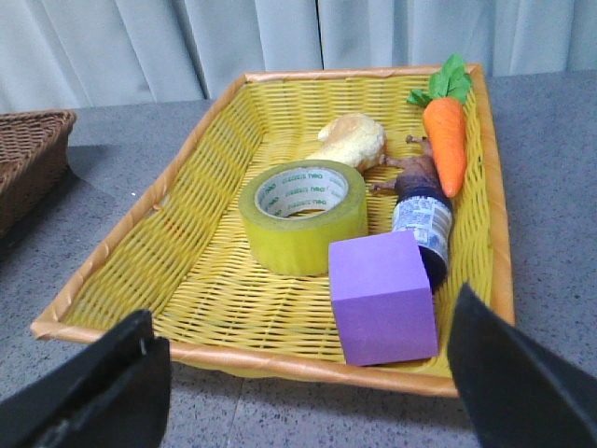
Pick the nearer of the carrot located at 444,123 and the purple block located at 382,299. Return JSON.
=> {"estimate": "purple block"}
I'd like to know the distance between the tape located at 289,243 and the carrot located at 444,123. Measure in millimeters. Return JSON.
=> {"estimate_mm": 193}
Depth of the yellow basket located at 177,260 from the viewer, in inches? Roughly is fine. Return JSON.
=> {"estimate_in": 16}
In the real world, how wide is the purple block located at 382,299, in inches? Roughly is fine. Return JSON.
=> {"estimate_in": 2}
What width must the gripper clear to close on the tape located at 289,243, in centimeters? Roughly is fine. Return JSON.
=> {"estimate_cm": 10}
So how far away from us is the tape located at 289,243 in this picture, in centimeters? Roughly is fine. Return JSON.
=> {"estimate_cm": 36}
